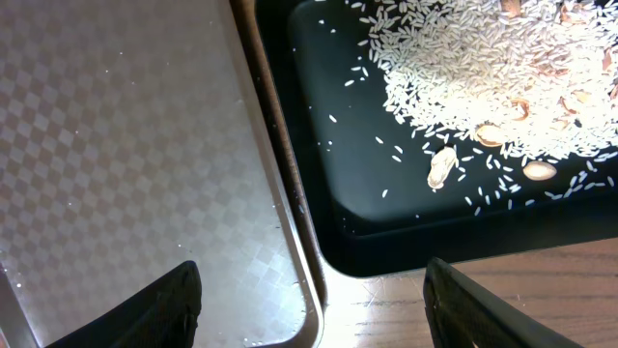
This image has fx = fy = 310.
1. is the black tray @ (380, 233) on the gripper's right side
Yes.
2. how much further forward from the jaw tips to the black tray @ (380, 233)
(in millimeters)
Only counting the approach direction, the black tray @ (380, 233) is forward of the fingertip plane by 114 mm.
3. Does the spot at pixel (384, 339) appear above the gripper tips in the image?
No.
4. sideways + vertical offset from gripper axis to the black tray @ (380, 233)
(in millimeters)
Aligning the claw with the black tray @ (380, 233) in gripper coordinates takes 53 mm right and 61 mm down.
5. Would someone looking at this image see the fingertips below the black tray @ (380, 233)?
Yes.
